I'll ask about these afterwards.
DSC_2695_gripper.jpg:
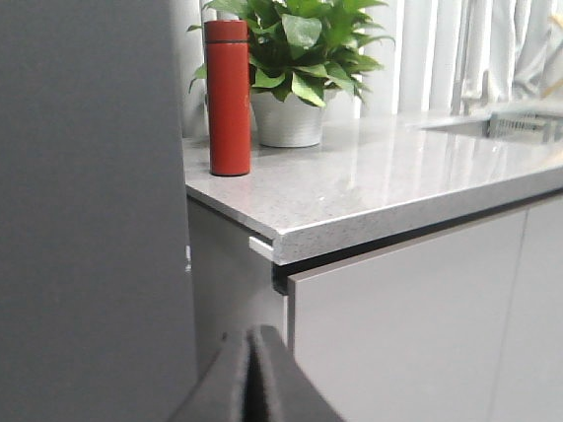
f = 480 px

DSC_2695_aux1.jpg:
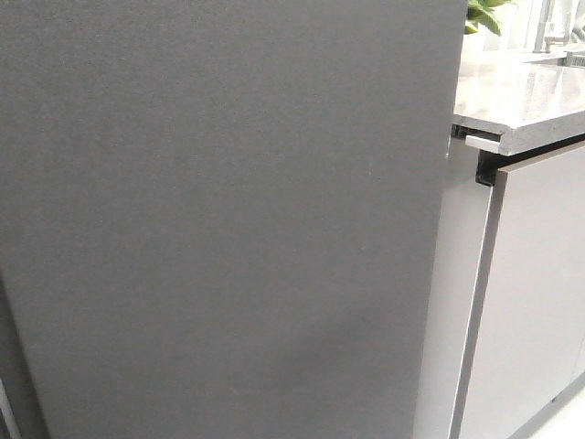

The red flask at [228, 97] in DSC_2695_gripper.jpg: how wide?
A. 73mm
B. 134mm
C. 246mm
A

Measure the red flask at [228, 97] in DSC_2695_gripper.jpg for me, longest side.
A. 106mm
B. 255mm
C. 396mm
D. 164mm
B

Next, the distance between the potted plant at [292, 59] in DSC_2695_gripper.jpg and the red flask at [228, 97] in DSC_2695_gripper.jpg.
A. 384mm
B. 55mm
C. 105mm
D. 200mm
D

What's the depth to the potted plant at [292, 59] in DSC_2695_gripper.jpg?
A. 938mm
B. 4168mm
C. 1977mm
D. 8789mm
A

